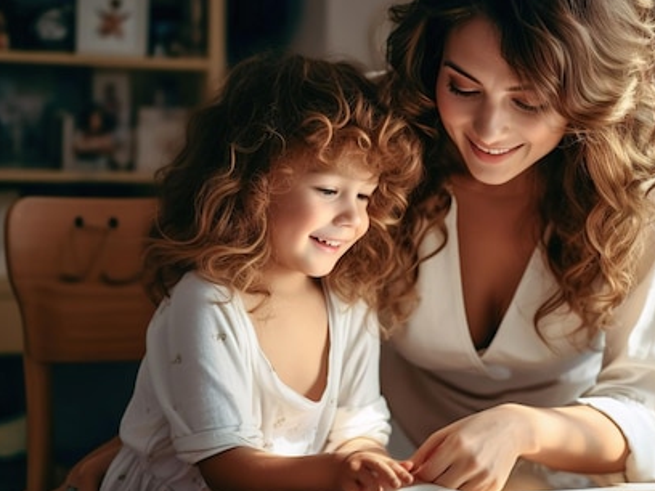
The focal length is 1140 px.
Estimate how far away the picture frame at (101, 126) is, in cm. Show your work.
Edges: (97, 71), (97, 170)
Actual span ≈ 31.1 cm
Span in pixels = 170 - 71 = 99 px
Depth = focal length · actual span / span in pixels = 1140 · 31.1 / 99 = 358.1 cm
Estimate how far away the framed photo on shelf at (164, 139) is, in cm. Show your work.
Edges: (152, 105), (152, 174)
Actual span ≈ 21.5 cm
Span in pixels = 174 - 105 = 69 px
Depth = focal length · actual span / span in pixels = 1140 · 21.5 / 69 = 355.2 cm
